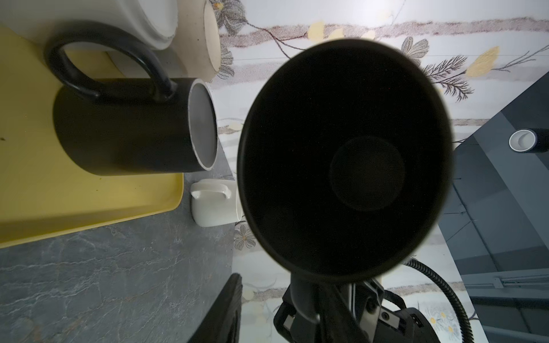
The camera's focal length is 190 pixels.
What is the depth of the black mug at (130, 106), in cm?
14.0
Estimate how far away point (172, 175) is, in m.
0.30
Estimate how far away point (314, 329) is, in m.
0.14
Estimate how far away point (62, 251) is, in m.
0.15
